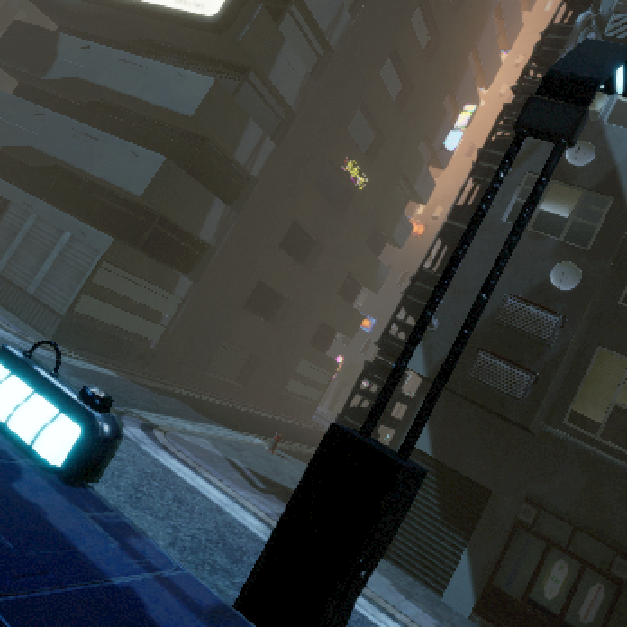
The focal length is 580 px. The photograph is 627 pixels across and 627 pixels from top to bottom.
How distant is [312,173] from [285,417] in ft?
38.6

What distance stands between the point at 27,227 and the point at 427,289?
13.8 meters

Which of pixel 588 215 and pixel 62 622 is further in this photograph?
pixel 588 215

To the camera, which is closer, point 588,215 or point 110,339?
point 588,215

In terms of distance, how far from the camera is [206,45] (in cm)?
2090

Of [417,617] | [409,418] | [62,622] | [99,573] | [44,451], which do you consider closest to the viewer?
[62,622]

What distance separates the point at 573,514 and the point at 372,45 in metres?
20.2

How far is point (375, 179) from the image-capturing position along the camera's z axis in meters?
28.3

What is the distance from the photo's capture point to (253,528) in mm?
11144

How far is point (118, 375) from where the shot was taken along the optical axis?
18.6 meters

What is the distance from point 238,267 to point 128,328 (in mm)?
4869

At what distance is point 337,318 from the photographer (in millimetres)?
30727

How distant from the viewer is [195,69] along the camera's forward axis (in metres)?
21.6

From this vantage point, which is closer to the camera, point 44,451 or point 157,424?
point 44,451

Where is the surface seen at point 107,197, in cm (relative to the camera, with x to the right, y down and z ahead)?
(-708, -415, 2148)

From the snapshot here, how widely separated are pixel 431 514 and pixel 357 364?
3110cm

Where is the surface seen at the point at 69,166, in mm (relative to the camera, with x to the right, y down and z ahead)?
(-8407, -5234, 21657)

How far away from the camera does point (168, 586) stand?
312 cm

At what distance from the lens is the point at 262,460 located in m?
16.8

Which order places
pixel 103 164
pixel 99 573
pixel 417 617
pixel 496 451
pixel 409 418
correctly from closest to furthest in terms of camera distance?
pixel 99 573 → pixel 417 617 → pixel 496 451 → pixel 409 418 → pixel 103 164

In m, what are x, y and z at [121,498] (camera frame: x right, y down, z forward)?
(-2.90, 2.86, 9.64)

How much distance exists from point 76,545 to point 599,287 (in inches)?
438

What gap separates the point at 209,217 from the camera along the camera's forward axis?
69.3 feet
